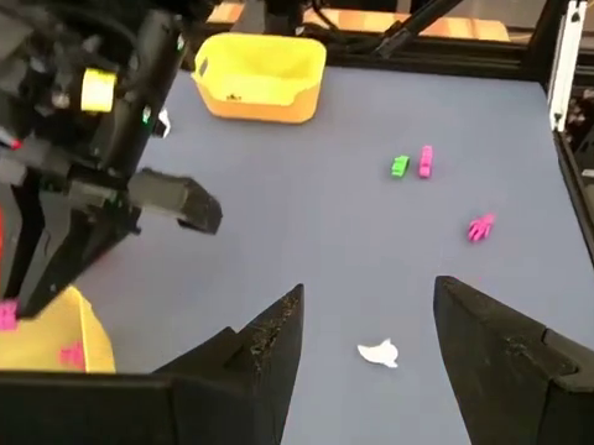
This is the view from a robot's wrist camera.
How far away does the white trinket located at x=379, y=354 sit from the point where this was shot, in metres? 0.314 metres
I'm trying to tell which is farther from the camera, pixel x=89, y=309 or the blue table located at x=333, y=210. the blue table located at x=333, y=210
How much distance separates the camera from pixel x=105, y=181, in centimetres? 24.0 centimetres
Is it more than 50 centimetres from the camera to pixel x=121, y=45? no
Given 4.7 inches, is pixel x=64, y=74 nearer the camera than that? no
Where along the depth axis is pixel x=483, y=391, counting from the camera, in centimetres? 7.5 centimetres
